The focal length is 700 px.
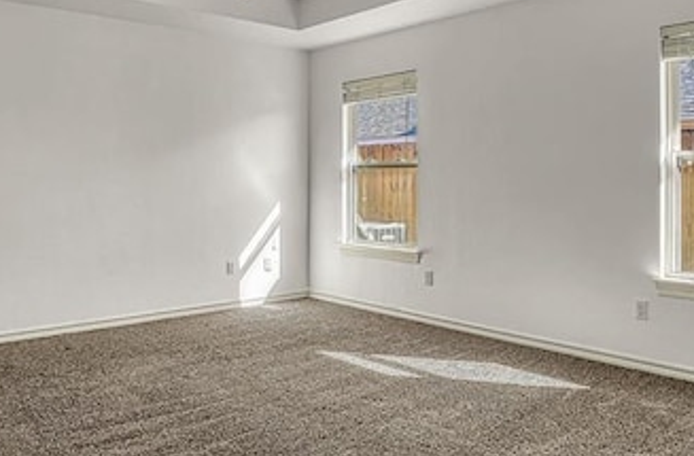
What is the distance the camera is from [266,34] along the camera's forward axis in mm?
5831

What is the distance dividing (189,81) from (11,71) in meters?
1.43

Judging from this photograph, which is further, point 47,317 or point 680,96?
point 47,317

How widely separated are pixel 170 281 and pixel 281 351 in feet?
4.79

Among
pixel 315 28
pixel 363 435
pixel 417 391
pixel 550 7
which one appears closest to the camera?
pixel 363 435

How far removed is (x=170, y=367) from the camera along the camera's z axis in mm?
4217

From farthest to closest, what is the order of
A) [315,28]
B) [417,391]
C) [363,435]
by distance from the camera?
1. [315,28]
2. [417,391]
3. [363,435]

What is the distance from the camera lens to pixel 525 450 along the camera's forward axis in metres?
3.08

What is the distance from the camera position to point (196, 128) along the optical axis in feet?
18.8

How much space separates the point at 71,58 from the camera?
4969 mm

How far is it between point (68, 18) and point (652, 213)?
164 inches

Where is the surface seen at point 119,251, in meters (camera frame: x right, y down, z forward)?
(-1.77, 0.18, 5.35)

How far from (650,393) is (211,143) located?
3723mm

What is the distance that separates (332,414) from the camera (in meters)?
3.47

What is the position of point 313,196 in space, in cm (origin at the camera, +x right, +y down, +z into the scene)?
(-33, -31, 663)

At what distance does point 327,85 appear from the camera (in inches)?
252

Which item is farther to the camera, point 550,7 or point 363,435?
point 550,7

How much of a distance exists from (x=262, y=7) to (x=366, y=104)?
1.28 metres

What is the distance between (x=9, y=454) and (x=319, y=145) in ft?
13.8

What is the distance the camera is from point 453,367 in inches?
171

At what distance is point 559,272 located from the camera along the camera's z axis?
479 cm

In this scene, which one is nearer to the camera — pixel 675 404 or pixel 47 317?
pixel 675 404

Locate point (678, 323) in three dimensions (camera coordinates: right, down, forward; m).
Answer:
(1.89, 0.53, 4.24)
